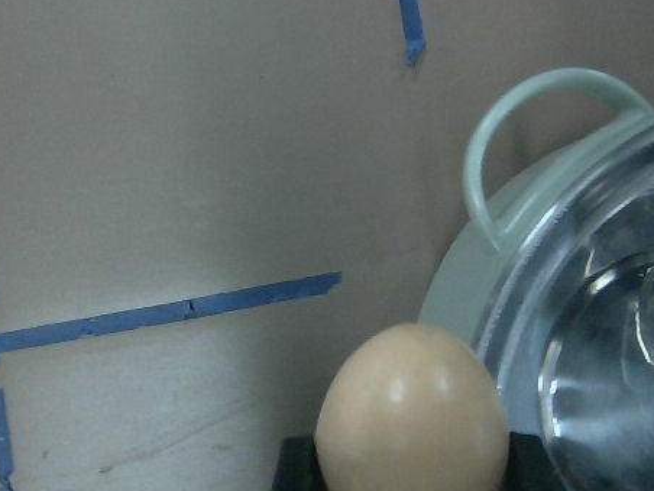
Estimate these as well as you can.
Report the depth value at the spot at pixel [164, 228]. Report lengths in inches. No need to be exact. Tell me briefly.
Close to 14 in.
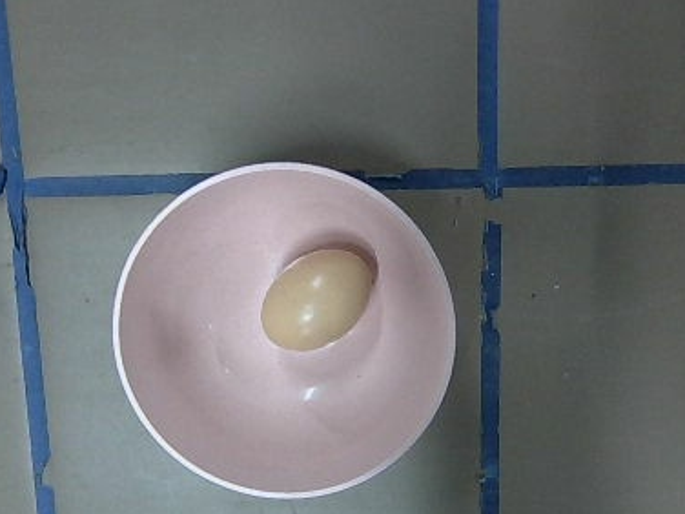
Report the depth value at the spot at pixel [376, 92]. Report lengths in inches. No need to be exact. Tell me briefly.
Close to 17 in.
